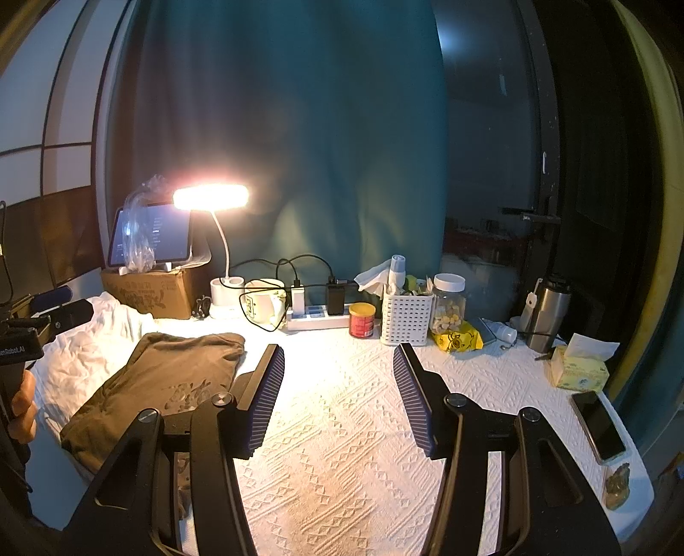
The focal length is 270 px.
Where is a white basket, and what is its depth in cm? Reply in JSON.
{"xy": [406, 319], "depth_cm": 50.0}
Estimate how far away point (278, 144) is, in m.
0.48
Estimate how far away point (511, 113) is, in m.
0.44
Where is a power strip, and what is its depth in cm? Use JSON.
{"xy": [316, 319], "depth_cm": 57.5}
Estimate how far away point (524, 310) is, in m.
0.47
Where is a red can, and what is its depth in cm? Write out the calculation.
Position in the image: (362, 321)
Edges: (362, 302), (362, 338)
Size in the image = 338 - 302 = 36 px
True size ~ 7.8 cm
Depth = focal length * true size / size in the image = 270 * 7.8 / 36 = 58.5 cm
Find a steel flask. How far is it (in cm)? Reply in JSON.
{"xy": [547, 312], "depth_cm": 41.6}
